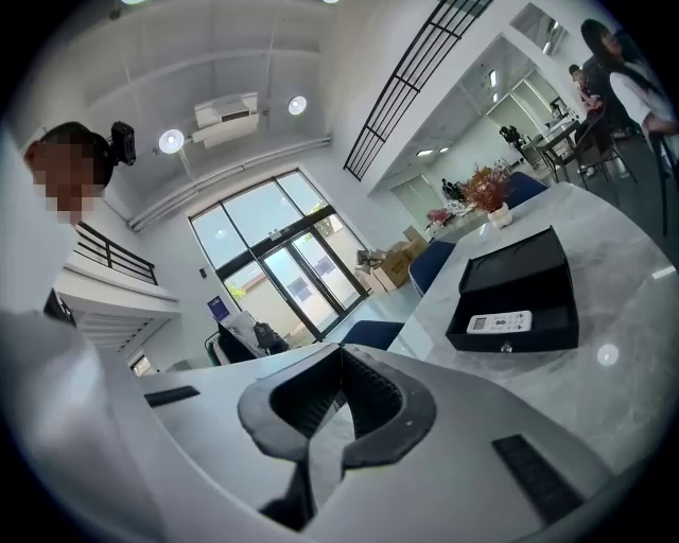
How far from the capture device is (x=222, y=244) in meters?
3.20

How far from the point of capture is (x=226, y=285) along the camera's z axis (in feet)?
10.02

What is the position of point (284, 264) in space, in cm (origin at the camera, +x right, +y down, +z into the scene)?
(-126.8, -3.4, 359.2)

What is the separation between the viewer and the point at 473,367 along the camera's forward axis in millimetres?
209

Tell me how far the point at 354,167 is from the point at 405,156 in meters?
1.49

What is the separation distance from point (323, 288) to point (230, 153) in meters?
4.29

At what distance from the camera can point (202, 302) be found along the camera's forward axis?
2588 mm

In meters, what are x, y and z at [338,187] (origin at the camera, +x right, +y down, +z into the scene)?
(-0.025, -2.216, 4.240)

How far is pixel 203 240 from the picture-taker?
305.8 cm

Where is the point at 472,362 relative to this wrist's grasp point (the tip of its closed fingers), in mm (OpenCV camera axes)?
(252, 125, 113)

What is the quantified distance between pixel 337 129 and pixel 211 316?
5.62 meters

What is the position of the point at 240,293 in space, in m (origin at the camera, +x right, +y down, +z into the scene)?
(-2.153, 0.589, 3.129)

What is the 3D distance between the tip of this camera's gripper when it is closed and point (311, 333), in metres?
3.65

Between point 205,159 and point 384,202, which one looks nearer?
point 205,159

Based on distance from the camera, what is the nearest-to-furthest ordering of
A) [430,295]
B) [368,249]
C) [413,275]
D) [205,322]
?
[430,295], [413,275], [205,322], [368,249]

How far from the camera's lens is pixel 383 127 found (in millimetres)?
3030

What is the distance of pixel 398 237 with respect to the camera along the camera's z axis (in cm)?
434.5

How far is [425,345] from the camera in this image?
1.174ft

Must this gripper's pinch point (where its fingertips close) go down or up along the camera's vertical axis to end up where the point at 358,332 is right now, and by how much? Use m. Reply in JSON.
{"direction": "down", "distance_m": 0.196}

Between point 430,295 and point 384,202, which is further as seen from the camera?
point 384,202

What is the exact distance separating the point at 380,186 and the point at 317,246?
2.75 meters

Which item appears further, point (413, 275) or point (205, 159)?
point (205, 159)

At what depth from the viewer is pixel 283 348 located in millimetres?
2552

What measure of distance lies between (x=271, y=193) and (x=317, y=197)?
1.27 meters

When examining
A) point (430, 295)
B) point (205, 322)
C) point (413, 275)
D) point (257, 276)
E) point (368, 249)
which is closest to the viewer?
point (430, 295)

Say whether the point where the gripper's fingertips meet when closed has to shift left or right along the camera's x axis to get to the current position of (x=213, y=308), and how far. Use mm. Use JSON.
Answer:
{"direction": "left", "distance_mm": 2493}

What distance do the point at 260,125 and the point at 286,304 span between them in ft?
14.82
